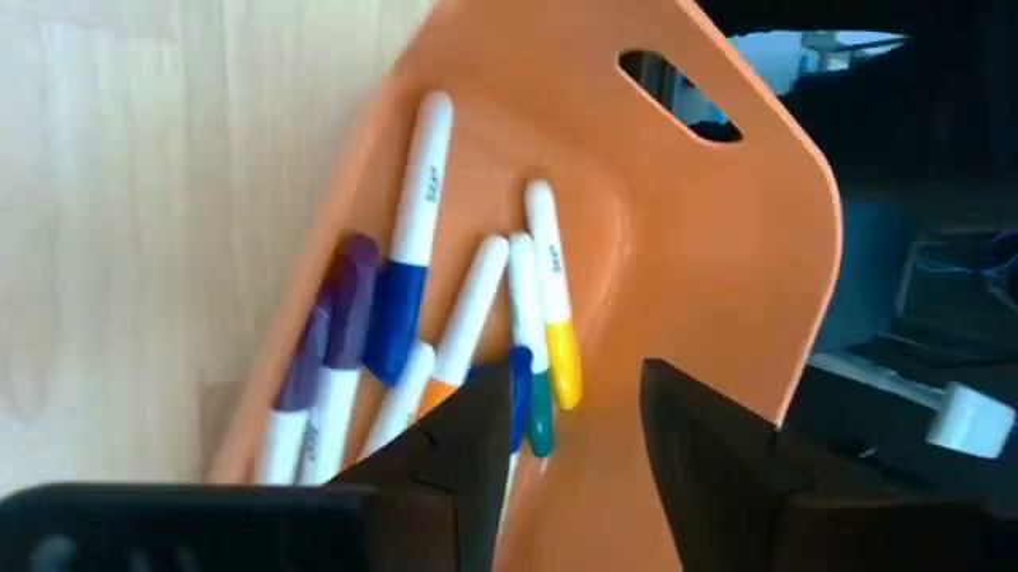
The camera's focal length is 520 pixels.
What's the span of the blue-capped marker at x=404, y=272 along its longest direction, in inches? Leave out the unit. 3.4
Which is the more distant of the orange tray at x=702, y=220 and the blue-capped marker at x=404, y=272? orange tray
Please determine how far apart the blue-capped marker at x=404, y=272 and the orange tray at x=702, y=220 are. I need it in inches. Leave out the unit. 4.0
